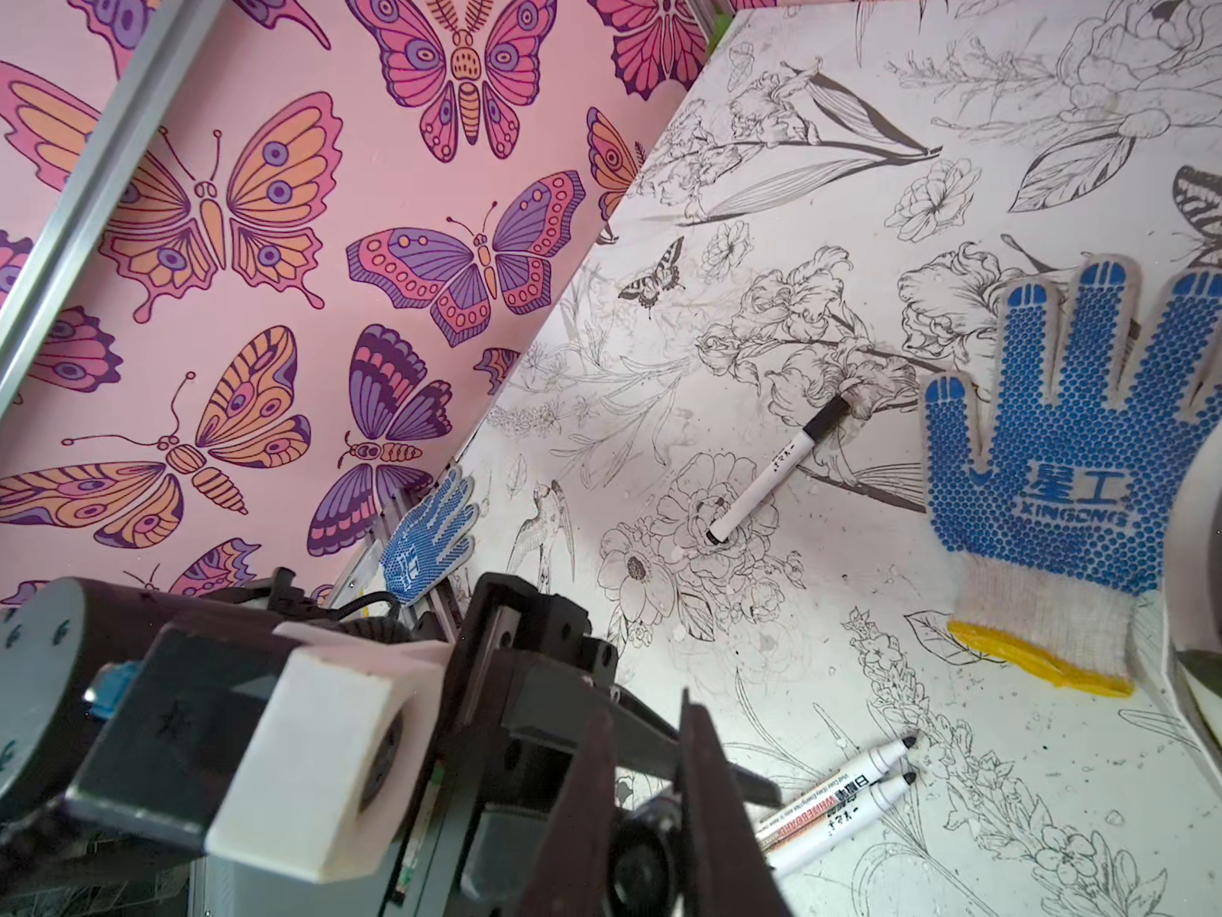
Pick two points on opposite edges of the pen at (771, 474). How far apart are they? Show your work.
True size ≈ 13.6 cm
Edges: (709, 539), (845, 399)
Size in the image = √((845 − 709)² + (539 − 399)²) = 195 px
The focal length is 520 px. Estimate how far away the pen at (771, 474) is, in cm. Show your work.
Depth = focal length × true size ÷ size in the image = 520 × 13.6 ÷ 195 = 36.3 cm
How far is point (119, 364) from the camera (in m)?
0.510
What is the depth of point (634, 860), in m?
0.072
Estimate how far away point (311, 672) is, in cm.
9.1
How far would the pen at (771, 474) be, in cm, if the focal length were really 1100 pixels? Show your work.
Depth = focal length × true size ÷ size in the image = 1100 × 13.6 ÷ 195 = 76.7 cm
